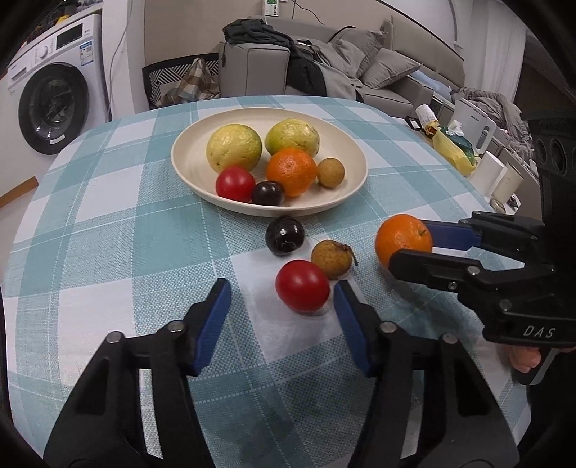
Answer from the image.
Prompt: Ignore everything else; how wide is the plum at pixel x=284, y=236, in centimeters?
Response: around 2.7 cm

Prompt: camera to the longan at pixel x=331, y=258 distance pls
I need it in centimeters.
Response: around 13.3 cm

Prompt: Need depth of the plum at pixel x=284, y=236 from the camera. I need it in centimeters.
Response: around 14.2 cm

